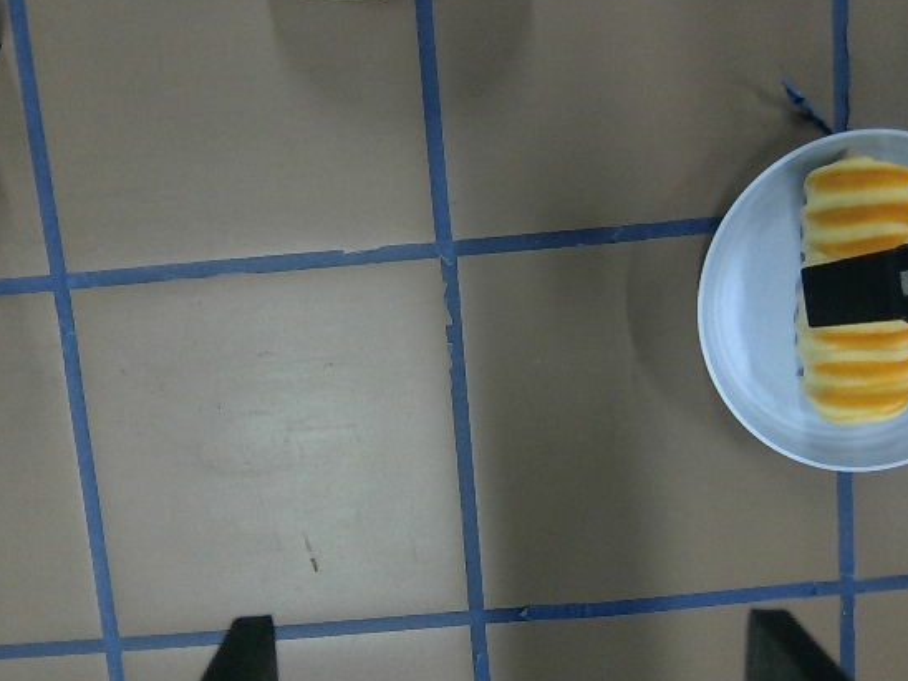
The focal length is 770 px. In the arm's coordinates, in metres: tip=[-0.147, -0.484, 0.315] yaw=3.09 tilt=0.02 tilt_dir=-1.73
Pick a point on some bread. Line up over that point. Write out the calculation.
Bread: pixel (860, 381)
Spot straight below the gripper: (469, 397)
Gap right in the picture ≈ 0.223 m
Gap up in the picture ≈ 0.011 m
Picture right, in the arm's axes = (cos(yaw), sin(yaw)) = (cos(3.09), sin(3.09)) = (-0.999, 0.052)
Picture up, in the arm's axes = (-sin(yaw), cos(yaw)) = (-0.052, -0.999)
Move = gap right × picture right + gap up × picture up = 0.223 × (-0.999, 0.052) + 0.011 × (-0.052, -0.999) = (-0.223, 0.001) m
Target = tip + move = (-0.147, -0.484) + (-0.223, 0.001) = (-0.370, -0.483) m
Length of the move = √((-0.223)² + 0.001²) = 0.223 m
Lined up to begin with (within 0.02 m)? 0.223 ≥ 0.02, so no
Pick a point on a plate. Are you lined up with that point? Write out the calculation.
Plate: pixel (749, 279)
Spot straight below the gripper: (469, 397)
Gap right in the picture ≈ 0.173 m
Gap up in the picture ≈ 0.071 m
Picture right, in the arm's axes = (cos(yaw), sin(yaw)) = (cos(3.09), sin(3.09)) = (-0.999, 0.052)
Picture up, in the arm's axes = (-sin(yaw), cos(yaw)) = (-0.052, -0.999)
Move = gap right × picture right + gap up × picture up = 0.173 × (-0.999, 0.052) + 0.071 × (-0.052, -0.999) = (-0.177, -0.062) m
Target = tip + move = (-0.147, -0.484) + (-0.177, -0.062) = (-0.324, -0.546) m
Length of the move = √((-0.177)² + (-0.062)²) = 0.188 m
Lined up (within 0.02 m)? 0.188 ≥ 0.02, so no
